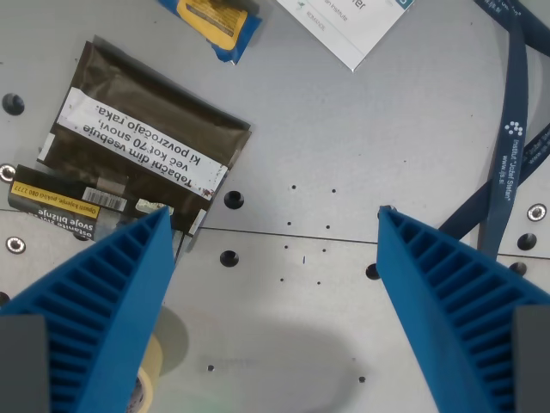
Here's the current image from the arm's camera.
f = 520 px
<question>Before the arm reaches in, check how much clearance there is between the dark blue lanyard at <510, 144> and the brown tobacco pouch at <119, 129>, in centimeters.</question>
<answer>20.6</answer>
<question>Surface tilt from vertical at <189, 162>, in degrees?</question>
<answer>89</answer>
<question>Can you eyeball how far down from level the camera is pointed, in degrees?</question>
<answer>66</answer>
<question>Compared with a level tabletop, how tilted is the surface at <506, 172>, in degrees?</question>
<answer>19</answer>
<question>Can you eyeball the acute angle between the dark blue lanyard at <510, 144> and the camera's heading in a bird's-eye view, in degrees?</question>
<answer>2</answer>
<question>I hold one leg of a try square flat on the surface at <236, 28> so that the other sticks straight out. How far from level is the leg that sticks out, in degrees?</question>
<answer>58</answer>
